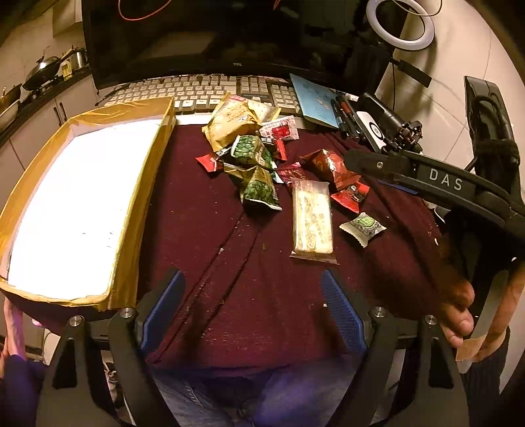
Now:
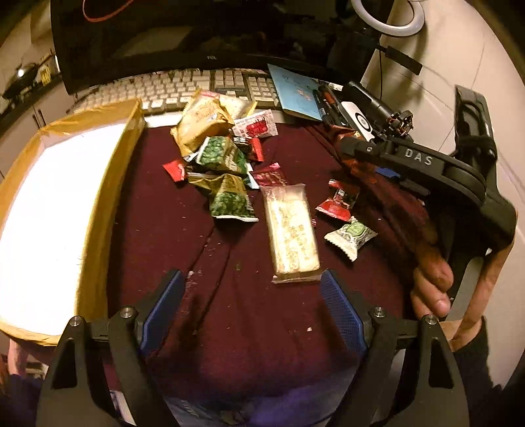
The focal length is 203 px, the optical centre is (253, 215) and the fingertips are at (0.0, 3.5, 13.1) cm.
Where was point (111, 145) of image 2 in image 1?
[147, 136]
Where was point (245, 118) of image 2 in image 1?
[270, 122]
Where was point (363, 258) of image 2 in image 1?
[372, 248]
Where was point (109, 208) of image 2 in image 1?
[147, 192]
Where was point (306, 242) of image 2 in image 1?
[324, 228]
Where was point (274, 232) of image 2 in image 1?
[297, 216]
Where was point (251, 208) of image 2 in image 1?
[277, 198]
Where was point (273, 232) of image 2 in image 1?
[296, 215]
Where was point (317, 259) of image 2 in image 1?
[331, 245]
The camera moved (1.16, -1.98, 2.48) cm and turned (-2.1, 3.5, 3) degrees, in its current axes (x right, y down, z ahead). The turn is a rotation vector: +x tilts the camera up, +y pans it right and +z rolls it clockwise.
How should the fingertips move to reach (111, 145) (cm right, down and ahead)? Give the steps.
Match in image 1: (147, 136)
Lens distortion: too large to triangulate
Estimated depth ≈ 21.9 cm
Right of the camera ≈ -19.9 cm
Down from the camera ≈ -9.8 cm
From the fingertips = (right, down, depth) - fingertips = (-19.9, -9.8, 21.9) - (0.0, 3.5, 13.1) = (-19.9, -13.3, 8.8) cm
Would the fingertips close on that exact spot? no
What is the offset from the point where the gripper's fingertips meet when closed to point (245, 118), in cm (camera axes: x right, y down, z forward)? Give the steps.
Match in image 1: (270, 122)
Lens distortion: small
With the camera's turn undone = (270, 122) rotated by (2.1, -3.5, -3) degrees = (253, 113)
Disparity in x = 253 - 245 = 8 px, too small to triangulate
Estimated depth ≈ 23.9 cm
Right of the camera ≈ -1.1 cm
Down from the camera ≈ -12.4 cm
From the fingertips = (right, down, depth) - fingertips = (-1.1, -12.4, 23.9) - (0.0, 3.5, 13.1) = (-1.1, -15.9, 10.8) cm
Would the fingertips close on that exact spot? no
